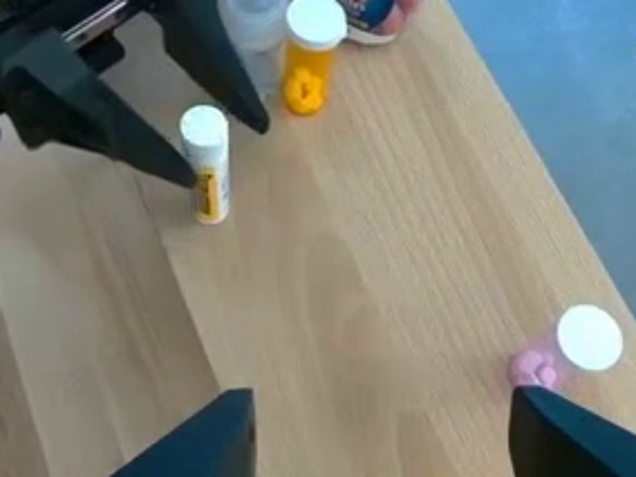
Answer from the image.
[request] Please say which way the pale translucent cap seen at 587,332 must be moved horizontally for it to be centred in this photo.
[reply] Left.
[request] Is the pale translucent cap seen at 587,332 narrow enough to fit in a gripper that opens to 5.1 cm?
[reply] Yes.
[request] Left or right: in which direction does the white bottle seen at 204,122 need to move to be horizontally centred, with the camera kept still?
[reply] Right.
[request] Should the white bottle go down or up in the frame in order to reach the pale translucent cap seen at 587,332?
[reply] Down.
